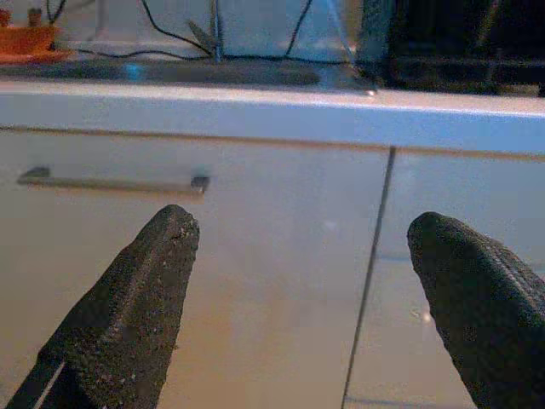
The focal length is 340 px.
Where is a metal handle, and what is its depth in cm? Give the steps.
Pixel: (38, 176)
Opposite edges: (22, 175), (208, 186)
Size in pixels = sqrt((208 - 22)**2 + (186 - 175)**2) = 186 px
Real size ~ 21.1 cm
Distance = focal length * real size / size in pixels = 340 * 21.1 / 186 = 38.6 cm
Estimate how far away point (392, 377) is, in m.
0.50
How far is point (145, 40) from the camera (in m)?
0.81
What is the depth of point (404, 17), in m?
0.42
